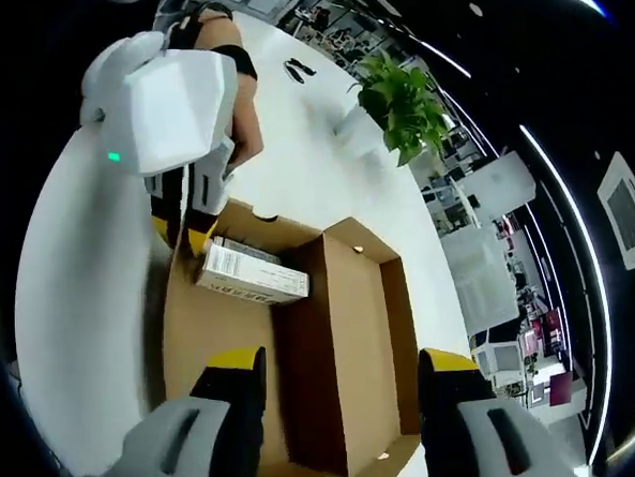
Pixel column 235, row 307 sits 247 mm from the camera.
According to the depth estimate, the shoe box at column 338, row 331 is 223 mm from the camera.
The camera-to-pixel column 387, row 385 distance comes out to 250 mm.
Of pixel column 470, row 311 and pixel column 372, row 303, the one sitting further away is pixel column 470, row 311.
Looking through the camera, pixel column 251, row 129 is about 158 mm away.
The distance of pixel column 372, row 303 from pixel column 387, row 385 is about 121 mm.
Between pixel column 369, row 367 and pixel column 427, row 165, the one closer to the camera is pixel column 369, row 367.
